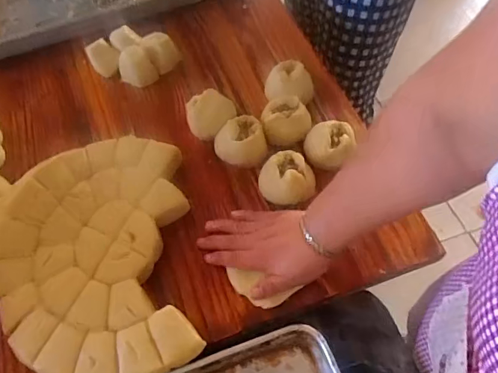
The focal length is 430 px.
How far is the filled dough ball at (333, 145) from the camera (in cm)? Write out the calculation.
Endpoints: (303, 144), (356, 144)
True span ~ 7.8 cm
Span in the image = 356 - 303 = 53 px
Distance = focal length * true span / span in the image = 430 * 7.8 / 53 = 63.3 cm
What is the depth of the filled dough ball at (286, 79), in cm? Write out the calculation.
Endpoints: (264, 85), (313, 85)
True span ~ 8.0 cm
Span in the image = 313 - 264 = 49 px
Distance = focal length * true span / span in the image = 430 * 8.0 / 49 = 70.2 cm
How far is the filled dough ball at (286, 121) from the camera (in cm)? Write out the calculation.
Endpoints: (261, 121), (311, 121)
True span ~ 7.7 cm
Span in the image = 311 - 261 = 50 px
Distance = focal length * true span / span in the image = 430 * 7.7 / 50 = 66.2 cm
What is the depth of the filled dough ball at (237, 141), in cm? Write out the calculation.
Endpoints: (214, 141), (266, 141)
True span ~ 7.8 cm
Span in the image = 266 - 214 = 52 px
Distance = focal length * true span / span in the image = 430 * 7.8 / 52 = 64.5 cm
